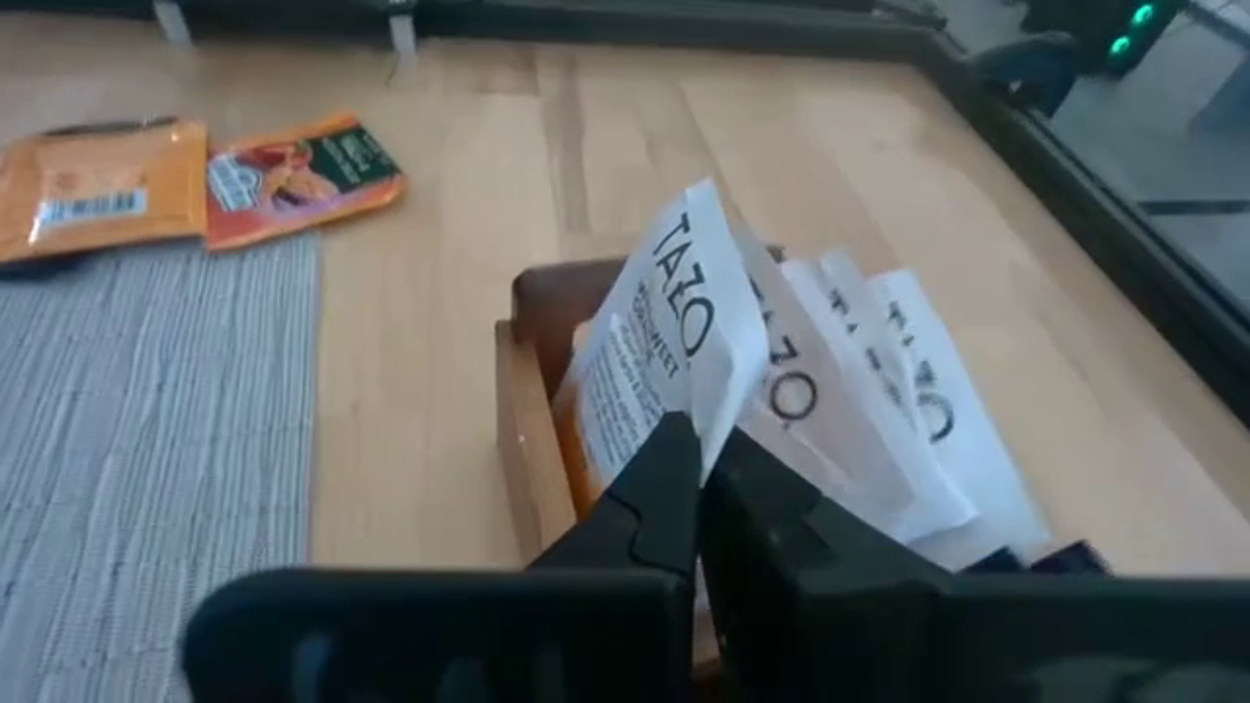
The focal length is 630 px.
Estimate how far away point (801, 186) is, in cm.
29.6
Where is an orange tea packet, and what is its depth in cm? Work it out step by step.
Pixel: (301, 176)
Endpoints: (209, 203), (386, 153)
Span in pixels = √((386 − 209)² + (203 − 153)²) = 184 px
True span ≈ 6.9 cm
Distance from the camera = focal length × true span ÷ span in pixels = 630 × 6.9 ÷ 184 = 23.6 cm
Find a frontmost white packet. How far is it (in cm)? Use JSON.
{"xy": [670, 354], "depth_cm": 11.2}
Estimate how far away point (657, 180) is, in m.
0.284
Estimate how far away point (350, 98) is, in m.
0.299
